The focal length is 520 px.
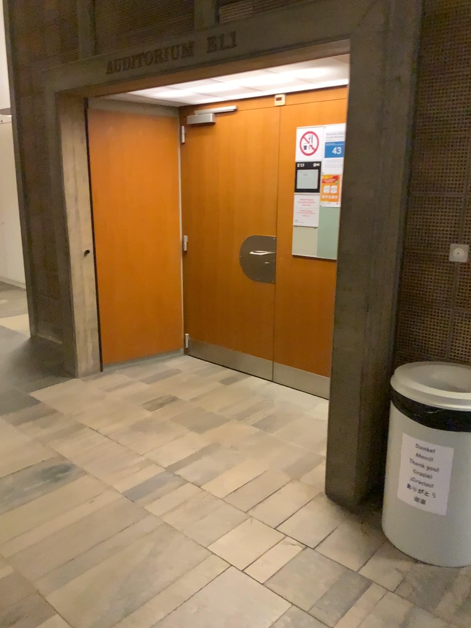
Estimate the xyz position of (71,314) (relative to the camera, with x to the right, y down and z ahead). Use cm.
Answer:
(-126, 5, 400)

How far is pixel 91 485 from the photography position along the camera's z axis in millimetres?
2631

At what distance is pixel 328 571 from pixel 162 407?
1.79 metres

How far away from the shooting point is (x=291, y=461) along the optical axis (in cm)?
291

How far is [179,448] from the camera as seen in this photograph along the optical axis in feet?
9.94

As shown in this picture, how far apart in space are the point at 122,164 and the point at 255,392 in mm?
2029

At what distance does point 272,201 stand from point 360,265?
1.63 metres

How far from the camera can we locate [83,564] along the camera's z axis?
209cm

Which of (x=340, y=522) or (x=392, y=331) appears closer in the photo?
(x=340, y=522)

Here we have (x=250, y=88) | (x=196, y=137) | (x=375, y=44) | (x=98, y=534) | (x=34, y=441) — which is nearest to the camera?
(x=375, y=44)

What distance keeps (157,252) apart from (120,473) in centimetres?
210

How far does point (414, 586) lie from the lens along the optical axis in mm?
2002

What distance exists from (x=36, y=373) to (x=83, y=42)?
2.54m

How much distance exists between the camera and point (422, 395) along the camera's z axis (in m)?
2.05

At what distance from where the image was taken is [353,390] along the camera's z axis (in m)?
2.38

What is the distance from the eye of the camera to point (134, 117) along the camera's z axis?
4.00 m

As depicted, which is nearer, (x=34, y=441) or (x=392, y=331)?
(x=392, y=331)

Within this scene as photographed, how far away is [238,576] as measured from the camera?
204cm

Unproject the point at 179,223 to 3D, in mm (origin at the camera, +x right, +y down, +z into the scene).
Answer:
(-478, -724, 4496)

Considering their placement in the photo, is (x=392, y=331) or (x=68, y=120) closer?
(x=392, y=331)

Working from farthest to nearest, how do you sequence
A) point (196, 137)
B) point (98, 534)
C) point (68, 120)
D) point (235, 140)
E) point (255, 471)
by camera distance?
point (196, 137), point (235, 140), point (68, 120), point (255, 471), point (98, 534)

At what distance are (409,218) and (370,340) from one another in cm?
60

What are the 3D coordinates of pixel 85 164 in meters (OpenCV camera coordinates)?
(-1.10, -1.05, 3.85)
